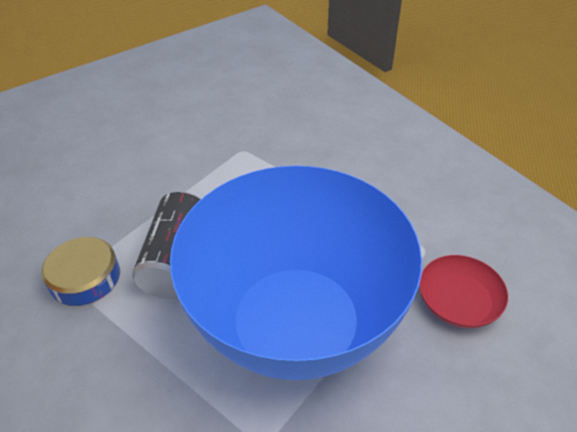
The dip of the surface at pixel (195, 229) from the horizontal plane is 79°.
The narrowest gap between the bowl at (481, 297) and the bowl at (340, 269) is 2 inches.
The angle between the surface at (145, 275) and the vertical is 0°.
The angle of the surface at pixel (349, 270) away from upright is 33°.
